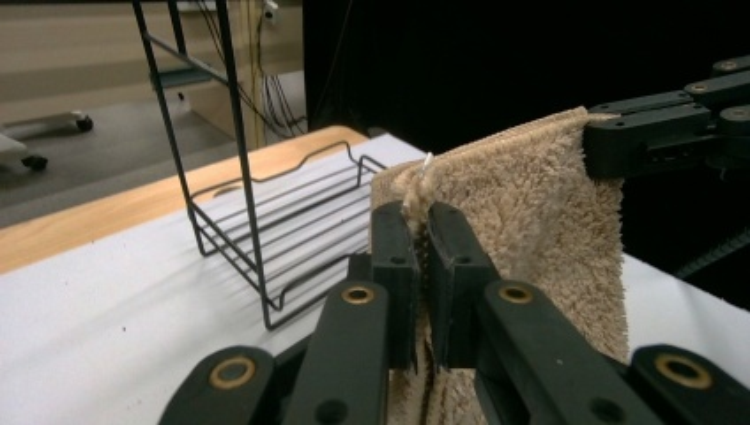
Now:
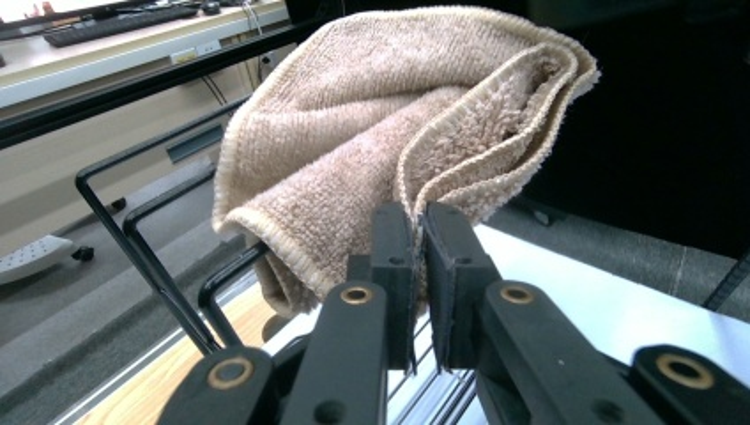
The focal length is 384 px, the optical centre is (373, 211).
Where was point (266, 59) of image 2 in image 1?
[269, 14]
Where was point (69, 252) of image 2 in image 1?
[20, 156]
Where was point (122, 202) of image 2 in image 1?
[88, 124]
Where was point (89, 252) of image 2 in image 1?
[41, 162]
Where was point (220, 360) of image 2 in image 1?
on the gripper
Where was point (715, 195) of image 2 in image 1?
[643, 221]
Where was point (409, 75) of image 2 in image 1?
out of view
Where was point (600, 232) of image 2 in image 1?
hidden
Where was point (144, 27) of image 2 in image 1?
out of view
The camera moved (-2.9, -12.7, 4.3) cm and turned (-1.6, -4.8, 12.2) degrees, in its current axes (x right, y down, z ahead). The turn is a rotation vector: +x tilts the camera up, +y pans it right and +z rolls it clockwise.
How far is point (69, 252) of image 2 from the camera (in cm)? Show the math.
Match in image 1: (20, 156)
Lens distortion: small
Without the rotation = (20, 156) rotated by (1.6, 4.8, -12.2) degrees = (70, 217)
Disparity in y = 217 - 252 = -35 px
Pixels from centre = 217 - 211 = 6 px
Depth = (focal length * move down - pixels from centre * move ahead) / disparity = (384 * (-12.7) - 6 * 4.3) / (-35) = (-4876.8 - 25.8) / (-35) = -4902.6 / (-35) = 140.1 cm
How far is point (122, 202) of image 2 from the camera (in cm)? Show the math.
Match in image 1: (88, 124)
Lens distortion: small
Without the rotation = (88, 124) rotated by (1.6, 4.8, -12.2) degrees = (122, 174)
Disparity in y = 174 - 202 = -28 px
Pixels from centre = 174 - 211 = -37 px
Depth = (focal length * move down - pixels from centre * move ahead) / disparity = (384 * (-12.7) - (-37) * 4.3) / (-28) = (-4876.8 - (-159.1)) / (-28) = -4717.7 / (-28) = 168.5 cm
